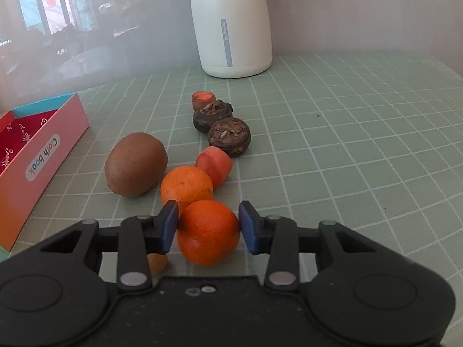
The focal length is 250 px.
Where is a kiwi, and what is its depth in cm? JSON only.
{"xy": [136, 163], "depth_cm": 19.6}
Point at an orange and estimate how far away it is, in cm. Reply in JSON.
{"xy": [208, 231], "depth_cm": 11.5}
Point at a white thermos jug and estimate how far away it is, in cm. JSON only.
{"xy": [230, 17], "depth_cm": 33.7}
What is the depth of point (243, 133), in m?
0.232
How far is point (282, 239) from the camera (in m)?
0.076
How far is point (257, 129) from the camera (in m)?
0.271
